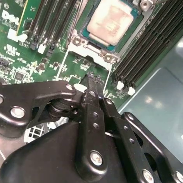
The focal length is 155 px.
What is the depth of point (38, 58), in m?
0.206
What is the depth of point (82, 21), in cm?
17.8
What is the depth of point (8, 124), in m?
0.063
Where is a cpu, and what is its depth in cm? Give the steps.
Position in the image: (112, 21)
Opposite edges: (95, 11), (126, 30)
Span in pixels = sqrt((126 - 95)**2 + (30 - 11)**2) = 36 px
Real span ~ 4.2 cm
Distance = focal length * real span / span in pixels = 155 * 4.2 / 36 = 18.1 cm
